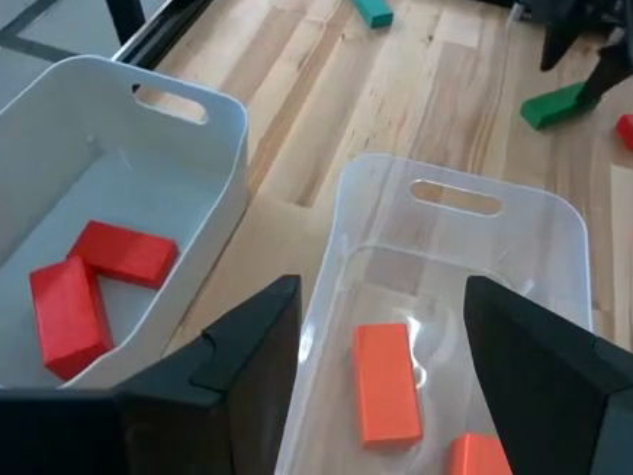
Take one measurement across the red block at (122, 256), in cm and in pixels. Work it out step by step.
True span: about 3.2 cm
Opposite edges: (117, 277), (129, 230)
Span in pixels = sqrt((129 - 117)^2 + (277 - 230)^2) = 49 px
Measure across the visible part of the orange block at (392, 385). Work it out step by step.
True span: about 3.1 cm
Opposite edges: (356, 389), (413, 384)
Span in pixels = sqrt((413 - 356)^2 + (389 - 384)^2) = 57 px
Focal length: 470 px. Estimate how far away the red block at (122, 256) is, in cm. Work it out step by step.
Distance from the camera = focal length * true span / span in pixels = 470 * 3.2 / 49 = 30.7 cm
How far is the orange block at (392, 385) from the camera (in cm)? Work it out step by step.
Distance from the camera = focal length * true span / span in pixels = 470 * 3.1 / 57 = 25.6 cm
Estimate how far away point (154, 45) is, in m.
0.417
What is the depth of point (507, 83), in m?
0.444
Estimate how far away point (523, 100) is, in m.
0.432
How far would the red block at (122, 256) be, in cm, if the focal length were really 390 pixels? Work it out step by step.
Distance from the camera = focal length * true span / span in pixels = 390 * 3.2 / 49 = 25.5 cm
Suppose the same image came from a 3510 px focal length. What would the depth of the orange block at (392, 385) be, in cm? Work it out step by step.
Distance from the camera = focal length * true span / span in pixels = 3510 * 3.1 / 57 = 190.9 cm
